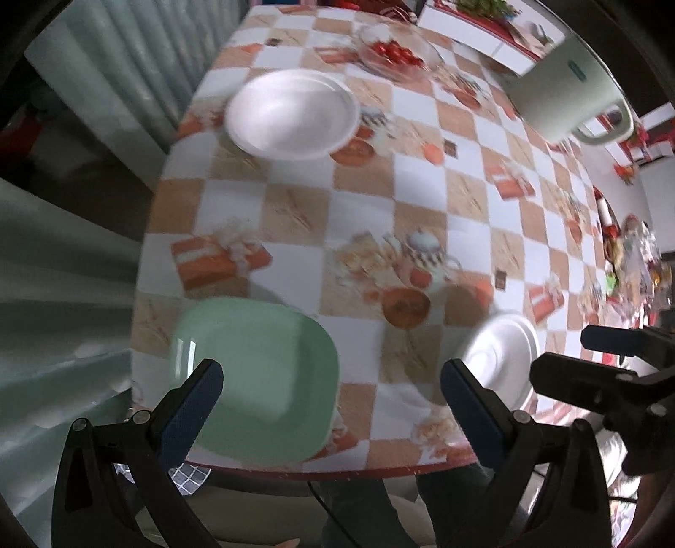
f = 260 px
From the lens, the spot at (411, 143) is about 266mm away.
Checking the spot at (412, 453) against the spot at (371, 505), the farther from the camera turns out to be the spot at (371, 505).
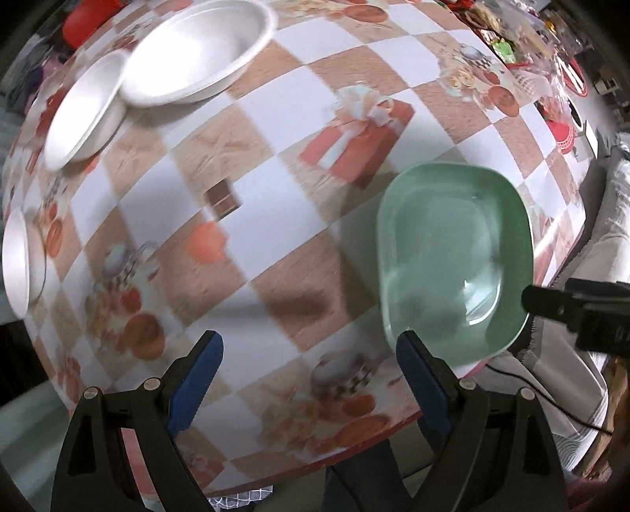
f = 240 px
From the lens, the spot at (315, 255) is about 310mm away.
